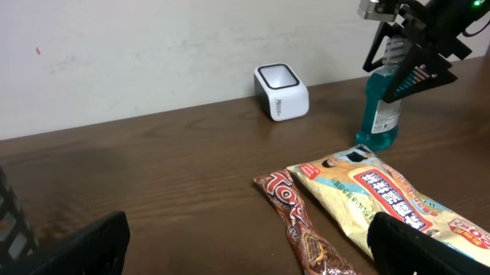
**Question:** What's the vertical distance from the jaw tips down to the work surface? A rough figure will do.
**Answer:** 169 mm

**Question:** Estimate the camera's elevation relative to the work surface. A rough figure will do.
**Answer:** 248 mm

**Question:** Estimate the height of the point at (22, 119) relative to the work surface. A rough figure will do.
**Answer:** 39 mm

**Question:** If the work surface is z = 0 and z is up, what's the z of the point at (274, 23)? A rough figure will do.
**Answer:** 167 mm

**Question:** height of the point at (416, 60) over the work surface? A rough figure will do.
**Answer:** 158 mm

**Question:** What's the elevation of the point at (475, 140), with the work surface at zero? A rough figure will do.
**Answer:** 0 mm

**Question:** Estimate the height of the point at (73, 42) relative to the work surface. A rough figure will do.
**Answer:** 173 mm

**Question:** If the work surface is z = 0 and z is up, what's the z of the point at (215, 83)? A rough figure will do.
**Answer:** 50 mm

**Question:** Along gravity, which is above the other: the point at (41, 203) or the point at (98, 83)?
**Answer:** the point at (98, 83)

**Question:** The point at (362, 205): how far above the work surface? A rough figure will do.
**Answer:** 37 mm

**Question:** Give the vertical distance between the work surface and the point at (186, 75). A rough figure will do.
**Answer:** 78 mm

